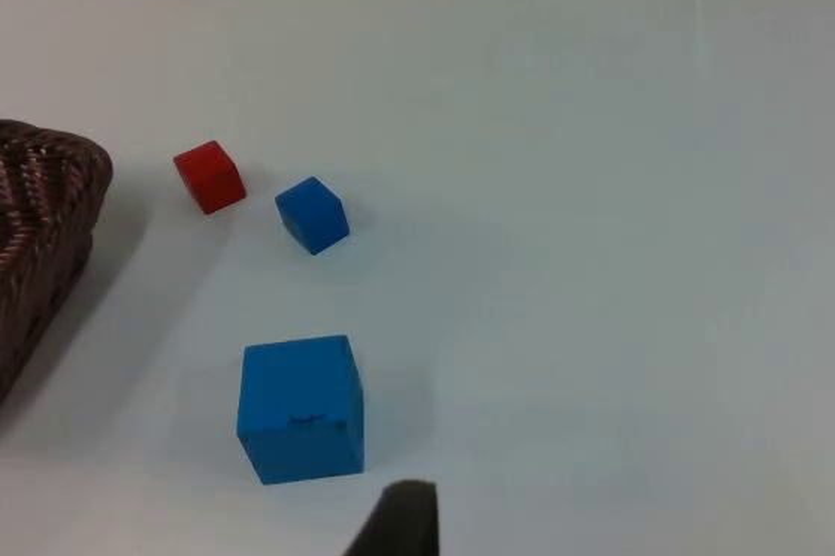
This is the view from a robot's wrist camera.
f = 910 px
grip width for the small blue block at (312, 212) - 35 millimetres
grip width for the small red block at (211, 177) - 32 millimetres
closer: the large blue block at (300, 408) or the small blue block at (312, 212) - the large blue block
